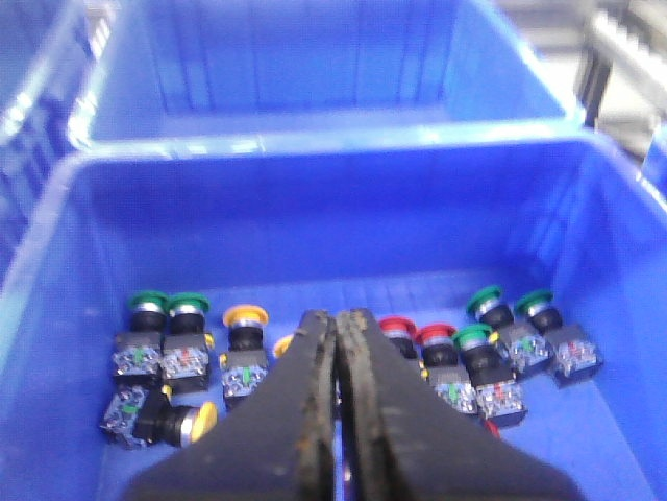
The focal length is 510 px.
Which of the surface at (66, 381) and the surface at (509, 303) is at the front, depth-wise? the surface at (66, 381)
The surface at (564, 103) — depth? 0.464 metres
Distance of the surface at (564, 162) from the lens? 0.435 metres
Is the surface at (83, 374) more remote from the camera than the surface at (25, 222)? Reply YES or NO. NO
Let me know the depth of the surface at (352, 152). 0.396 metres
Tell me the distance between the surface at (25, 222) and the surface at (66, 381). 0.164 metres
Q: distance between the surface at (564, 162) and the surface at (83, 374)? 0.405 metres
